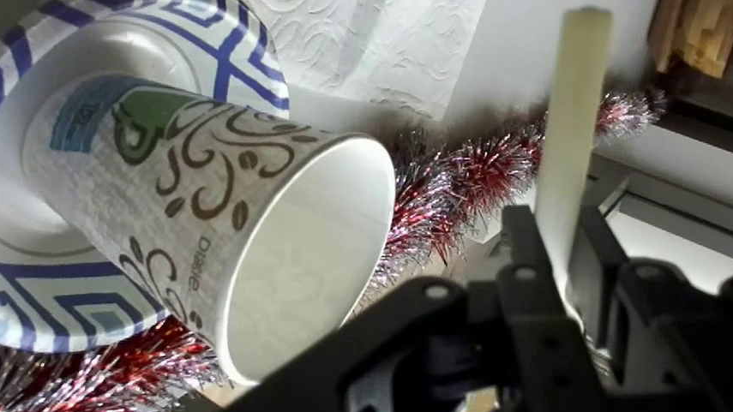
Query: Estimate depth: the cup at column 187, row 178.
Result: Estimated at 19.8 cm.
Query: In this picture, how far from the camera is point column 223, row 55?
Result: Depth: 25.7 cm.
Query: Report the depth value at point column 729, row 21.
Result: That's 84.4 cm.
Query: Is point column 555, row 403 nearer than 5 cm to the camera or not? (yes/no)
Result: no
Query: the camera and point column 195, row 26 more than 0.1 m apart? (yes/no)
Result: yes
